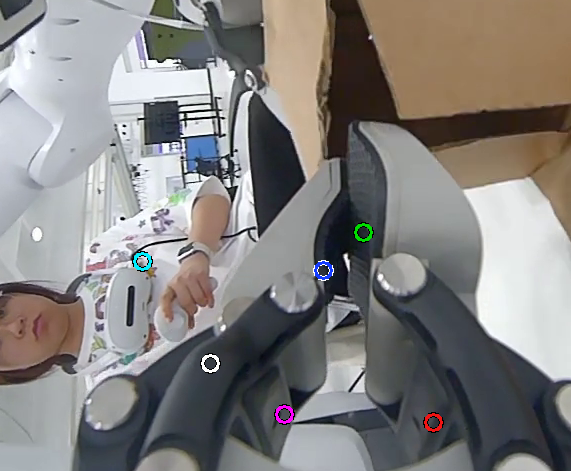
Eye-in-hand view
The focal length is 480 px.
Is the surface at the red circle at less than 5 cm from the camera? No
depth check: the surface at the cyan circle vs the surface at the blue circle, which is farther The surface at the cyan circle is further.
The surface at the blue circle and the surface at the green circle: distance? Approximately 1.4 cm.
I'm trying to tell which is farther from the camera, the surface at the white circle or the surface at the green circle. I'd go with the surface at the green circle.
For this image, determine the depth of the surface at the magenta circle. 9.0 cm, roughly.
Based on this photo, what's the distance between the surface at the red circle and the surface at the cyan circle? The distance is about 96.5 cm.
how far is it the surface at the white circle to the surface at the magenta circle approx 2.0 cm
